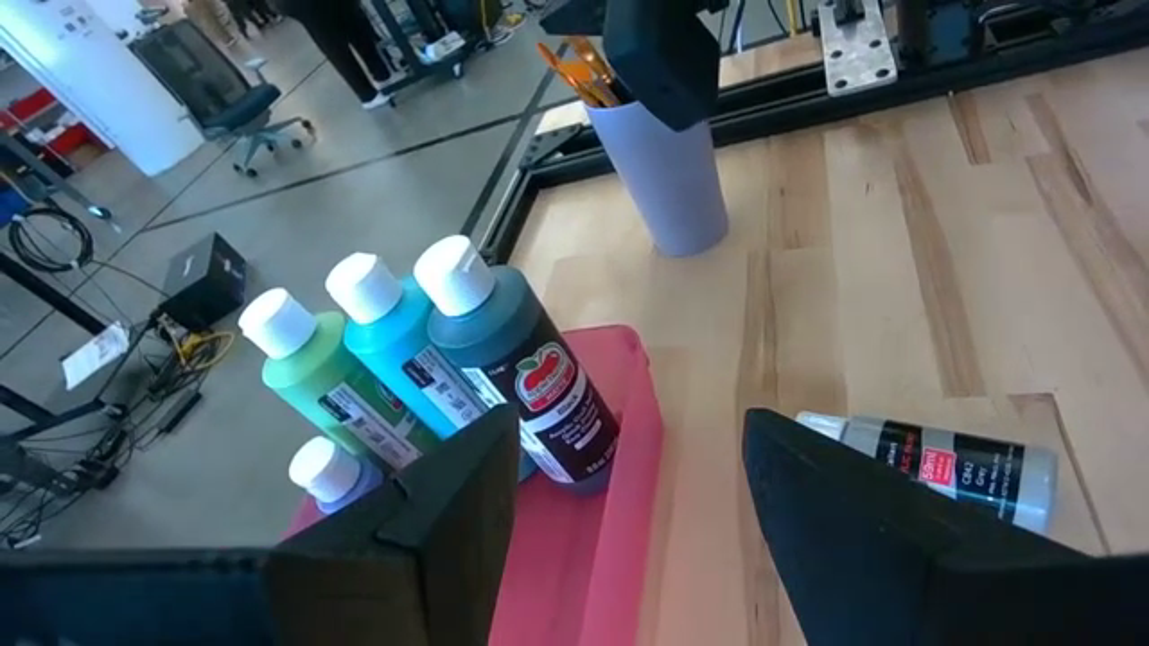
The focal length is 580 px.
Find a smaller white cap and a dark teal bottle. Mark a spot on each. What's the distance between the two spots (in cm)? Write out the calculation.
Smaller white cap: pixel (453, 271), depth ≈ 23.2 cm
Dark teal bottle: pixel (492, 331), depth ≈ 24.3 cm
Offset across the image ≈ 2.8 cm
Depth offset = 24.3 - 23.2 = 1.1 cm
Straight-line distance = sqrt(offset across the image^2 + depth offset^2) = sqrt(2.8^2 + 1.1^2) = 3.0 cm
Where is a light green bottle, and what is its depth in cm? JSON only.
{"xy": [316, 375], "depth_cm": 27.9}
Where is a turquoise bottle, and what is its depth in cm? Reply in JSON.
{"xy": [385, 304], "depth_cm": 26.6}
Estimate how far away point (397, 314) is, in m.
0.27
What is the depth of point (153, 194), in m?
4.95
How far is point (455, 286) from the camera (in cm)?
23.5
